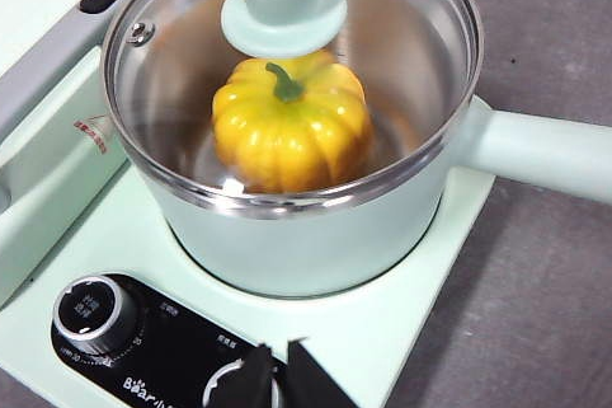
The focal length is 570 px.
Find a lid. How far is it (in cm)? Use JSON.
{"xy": [361, 17], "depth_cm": 26.6}
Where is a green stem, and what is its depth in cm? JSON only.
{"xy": [287, 89], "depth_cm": 27.2}
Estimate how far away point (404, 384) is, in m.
0.306
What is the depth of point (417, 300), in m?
0.270
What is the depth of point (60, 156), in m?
0.294
